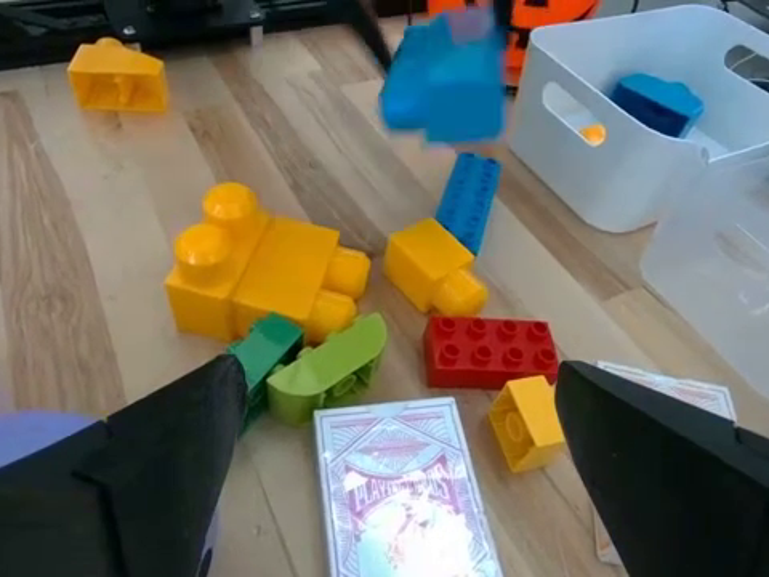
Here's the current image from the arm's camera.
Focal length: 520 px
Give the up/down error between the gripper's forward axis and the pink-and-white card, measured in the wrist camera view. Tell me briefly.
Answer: Moving 94mm down aligns it.
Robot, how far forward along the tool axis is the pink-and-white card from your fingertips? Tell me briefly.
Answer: 79mm in the pointing direction.
